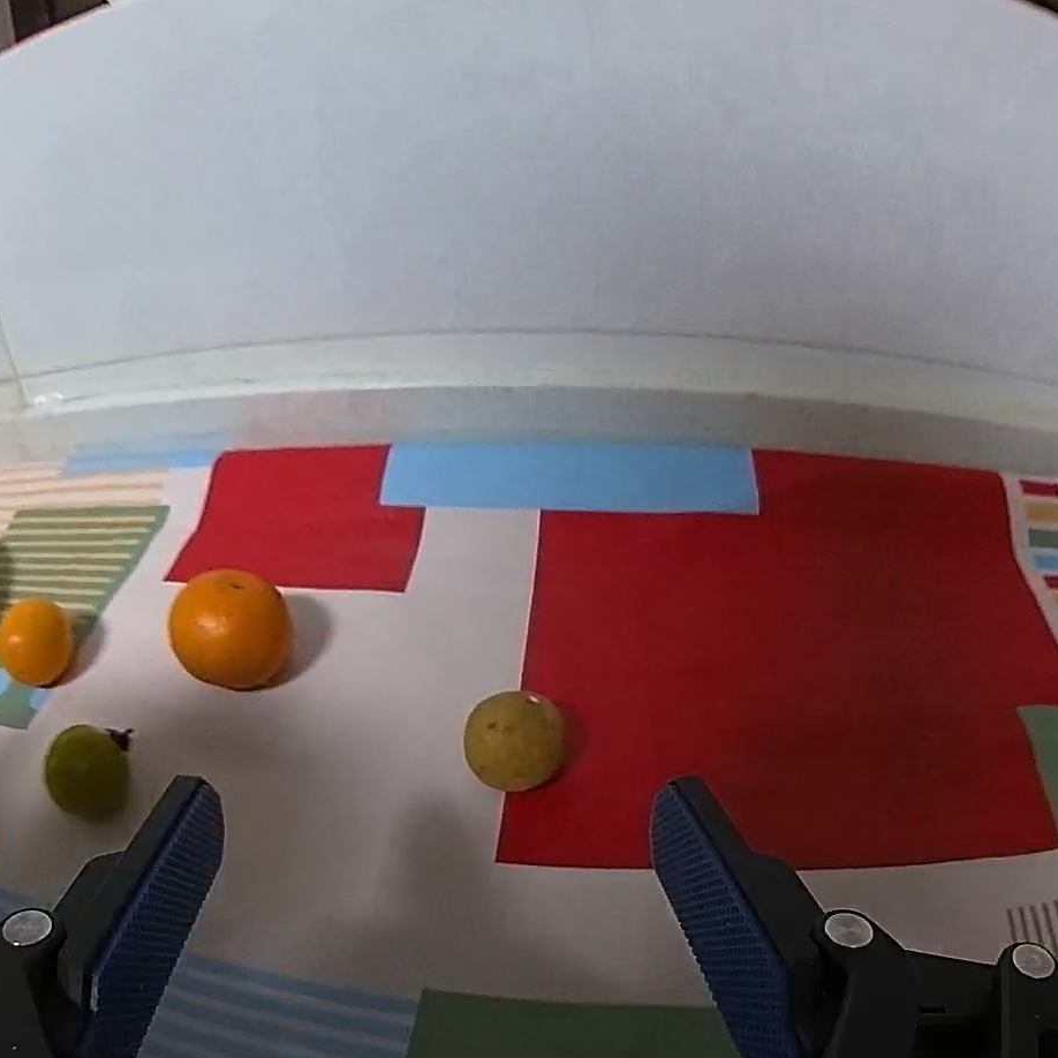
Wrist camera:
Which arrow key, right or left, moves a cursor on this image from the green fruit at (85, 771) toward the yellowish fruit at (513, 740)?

right

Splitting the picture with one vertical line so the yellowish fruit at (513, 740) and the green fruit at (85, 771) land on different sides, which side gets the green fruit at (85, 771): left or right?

left

